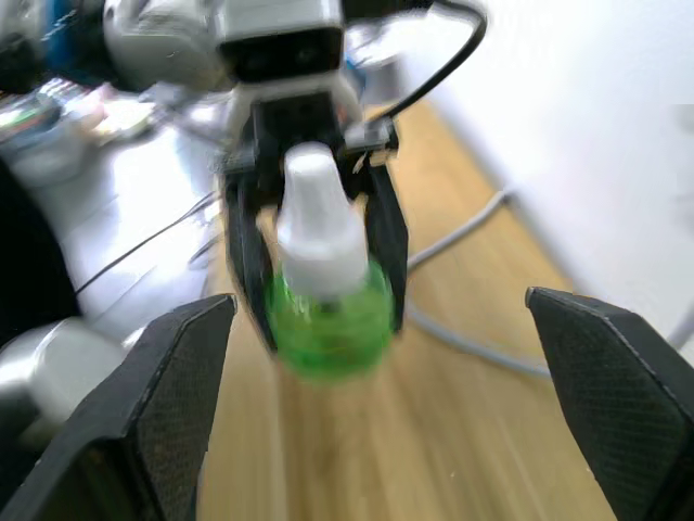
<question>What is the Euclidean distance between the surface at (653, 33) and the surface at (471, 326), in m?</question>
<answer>About 0.202 metres apart.</answer>
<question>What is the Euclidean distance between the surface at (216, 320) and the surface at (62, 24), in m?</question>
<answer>About 0.256 metres apart.</answer>
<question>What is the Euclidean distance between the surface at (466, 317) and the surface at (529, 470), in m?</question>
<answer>About 0.109 metres apart.</answer>
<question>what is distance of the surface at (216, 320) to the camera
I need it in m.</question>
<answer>Roughly 0.090 metres from the viewpoint.</answer>
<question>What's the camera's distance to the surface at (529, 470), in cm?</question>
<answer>It's about 23.8 centimetres away.</answer>
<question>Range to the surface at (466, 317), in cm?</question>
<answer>Around 31.4 centimetres.</answer>
